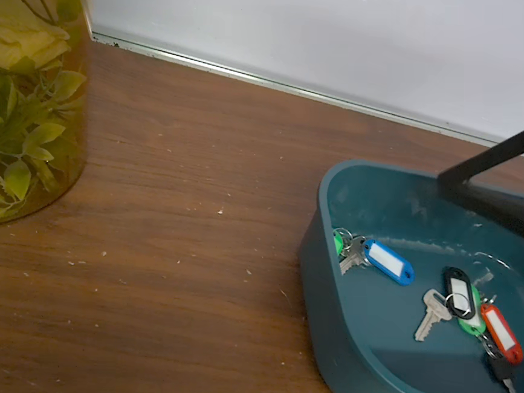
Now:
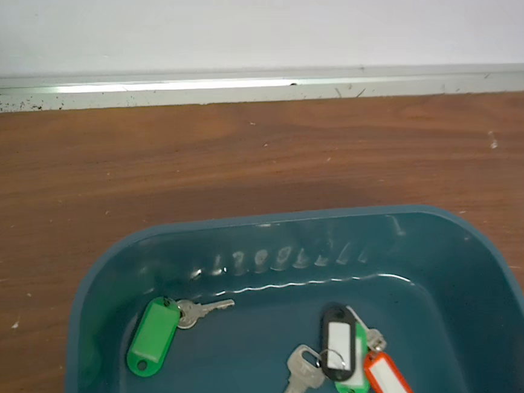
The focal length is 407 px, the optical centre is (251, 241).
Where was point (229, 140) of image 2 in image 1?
[362, 137]
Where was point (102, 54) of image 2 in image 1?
[276, 51]
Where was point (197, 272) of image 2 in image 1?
[362, 213]
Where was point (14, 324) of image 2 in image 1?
[219, 212]
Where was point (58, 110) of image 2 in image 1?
[238, 80]
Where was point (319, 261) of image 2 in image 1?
[450, 225]
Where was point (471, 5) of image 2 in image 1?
out of view
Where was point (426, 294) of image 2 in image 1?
[518, 275]
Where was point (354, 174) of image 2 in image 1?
hidden
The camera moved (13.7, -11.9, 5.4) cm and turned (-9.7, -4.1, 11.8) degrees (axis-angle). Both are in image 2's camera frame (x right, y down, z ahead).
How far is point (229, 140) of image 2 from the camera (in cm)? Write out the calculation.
Match in image 1: (362, 137)
Lens distortion: small, but non-square pixels can throw off triangulation
Estimated depth ≈ 34.9 cm
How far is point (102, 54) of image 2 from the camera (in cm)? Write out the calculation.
Match in image 1: (276, 51)
Lens distortion: small, but non-square pixels can throw off triangulation
Estimated depth ≈ 34.6 cm
